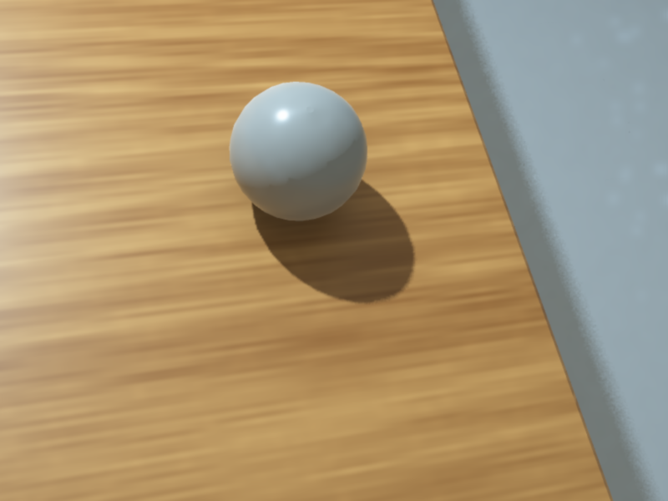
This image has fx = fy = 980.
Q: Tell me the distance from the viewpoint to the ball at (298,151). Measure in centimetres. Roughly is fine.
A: 28 cm
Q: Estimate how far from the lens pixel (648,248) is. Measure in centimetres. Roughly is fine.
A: 117 cm
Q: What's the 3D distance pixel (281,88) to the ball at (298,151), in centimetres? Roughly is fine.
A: 2 cm
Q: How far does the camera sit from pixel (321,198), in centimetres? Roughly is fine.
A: 29 cm
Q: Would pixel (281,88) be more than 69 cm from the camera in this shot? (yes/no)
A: no
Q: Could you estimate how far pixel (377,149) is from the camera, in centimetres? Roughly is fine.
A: 34 cm
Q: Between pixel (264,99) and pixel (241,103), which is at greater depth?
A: pixel (241,103)
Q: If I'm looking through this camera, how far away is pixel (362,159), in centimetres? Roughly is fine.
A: 30 cm
